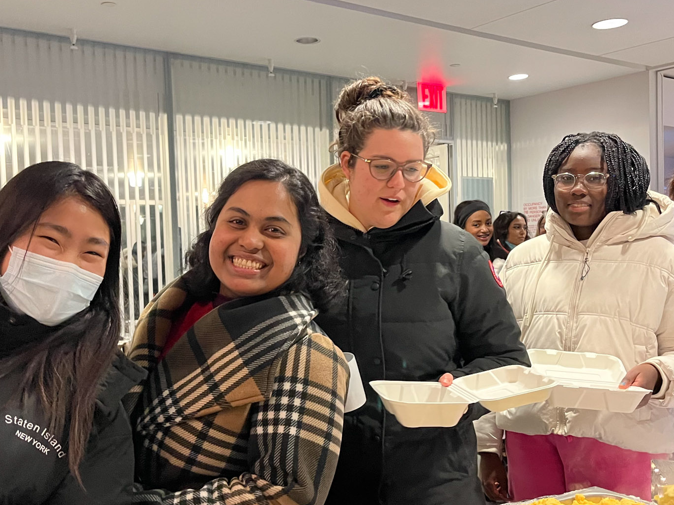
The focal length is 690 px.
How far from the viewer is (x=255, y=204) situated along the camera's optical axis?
4.56ft

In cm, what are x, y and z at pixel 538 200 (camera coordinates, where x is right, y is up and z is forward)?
(170, 44, 597)

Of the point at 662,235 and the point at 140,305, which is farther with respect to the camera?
the point at 140,305

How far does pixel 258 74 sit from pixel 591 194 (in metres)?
3.18

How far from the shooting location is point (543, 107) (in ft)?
19.5

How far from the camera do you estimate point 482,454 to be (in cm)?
221

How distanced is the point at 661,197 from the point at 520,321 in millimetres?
534

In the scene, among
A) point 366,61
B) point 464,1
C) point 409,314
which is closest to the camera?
point 409,314

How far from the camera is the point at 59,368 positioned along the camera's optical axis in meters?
1.12

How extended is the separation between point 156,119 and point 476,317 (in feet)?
10.0

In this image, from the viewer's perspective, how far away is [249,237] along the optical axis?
137 centimetres

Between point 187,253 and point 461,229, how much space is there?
2.27ft

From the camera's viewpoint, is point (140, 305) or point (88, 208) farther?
point (140, 305)

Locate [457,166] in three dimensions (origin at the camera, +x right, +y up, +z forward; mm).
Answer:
(997, 714, 5859)

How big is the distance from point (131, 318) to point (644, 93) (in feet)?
13.1

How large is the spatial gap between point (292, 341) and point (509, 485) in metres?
1.10

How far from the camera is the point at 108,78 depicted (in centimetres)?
400

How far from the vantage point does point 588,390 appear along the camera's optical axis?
1642mm

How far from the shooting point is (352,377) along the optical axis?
1.41 m

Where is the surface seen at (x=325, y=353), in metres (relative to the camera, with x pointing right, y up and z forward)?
(-0.02, -0.19, 1.31)

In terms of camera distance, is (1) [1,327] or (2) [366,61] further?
(2) [366,61]

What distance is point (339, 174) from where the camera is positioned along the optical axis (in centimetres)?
185

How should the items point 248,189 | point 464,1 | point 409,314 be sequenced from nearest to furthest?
point 248,189, point 409,314, point 464,1
